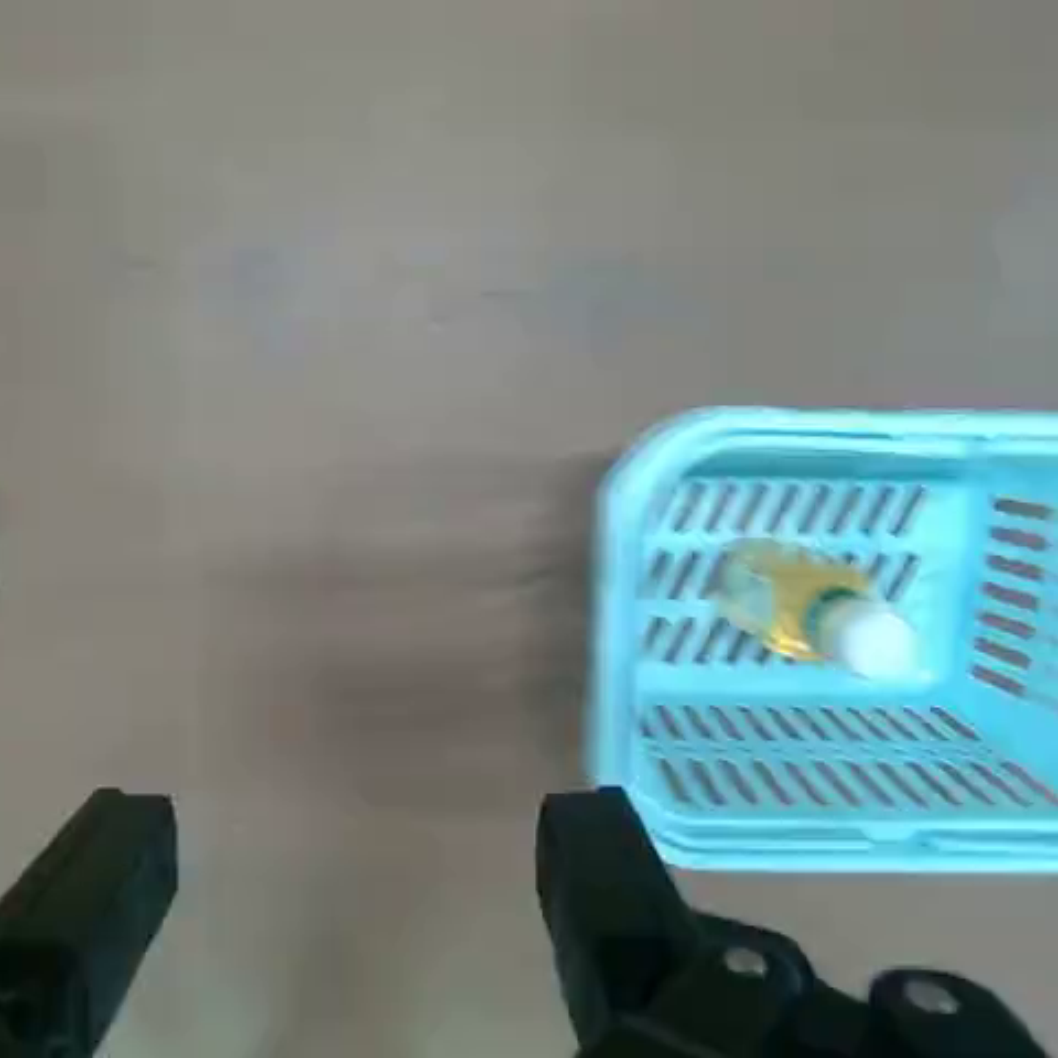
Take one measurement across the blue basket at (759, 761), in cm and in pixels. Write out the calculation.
Real size: about 22.9 cm
Edge pixels: (851, 870), (854, 413)
Size in pixels = sqrt((854 - 851)^2 + (870 - 413)^2) = 457 px
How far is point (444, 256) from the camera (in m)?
0.554
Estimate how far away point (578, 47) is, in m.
0.532
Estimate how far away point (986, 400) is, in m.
0.574
